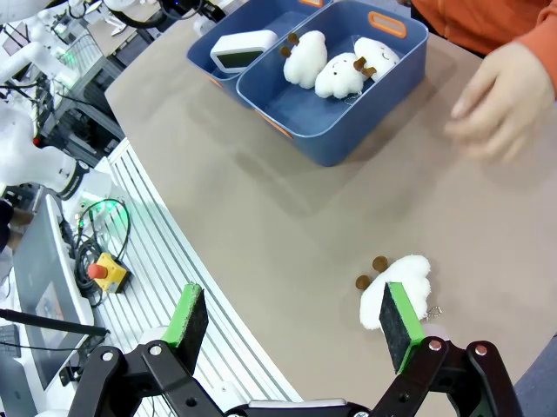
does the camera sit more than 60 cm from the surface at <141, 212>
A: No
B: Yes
B
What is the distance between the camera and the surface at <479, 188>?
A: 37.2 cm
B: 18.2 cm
A
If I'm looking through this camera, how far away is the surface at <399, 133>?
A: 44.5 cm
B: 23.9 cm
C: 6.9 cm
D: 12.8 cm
A
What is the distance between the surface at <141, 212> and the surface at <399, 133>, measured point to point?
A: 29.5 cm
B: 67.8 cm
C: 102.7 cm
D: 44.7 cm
B
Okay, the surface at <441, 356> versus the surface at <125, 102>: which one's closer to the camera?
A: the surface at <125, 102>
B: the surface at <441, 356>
B
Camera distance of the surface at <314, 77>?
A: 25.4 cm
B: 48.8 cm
B
